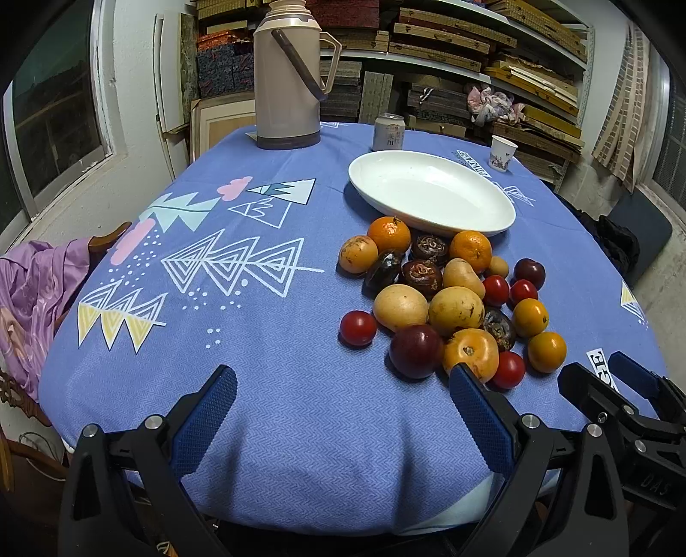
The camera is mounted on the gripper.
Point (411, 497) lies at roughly 12.3 cm from the camera.
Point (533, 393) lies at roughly 17.1 cm from the camera.
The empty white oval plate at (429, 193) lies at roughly 37.8 cm from the camera.
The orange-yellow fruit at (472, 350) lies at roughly 16.7 cm from the camera.
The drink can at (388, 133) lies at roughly 46.3 cm from the camera.
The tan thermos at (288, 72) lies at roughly 38.8 cm from the camera.
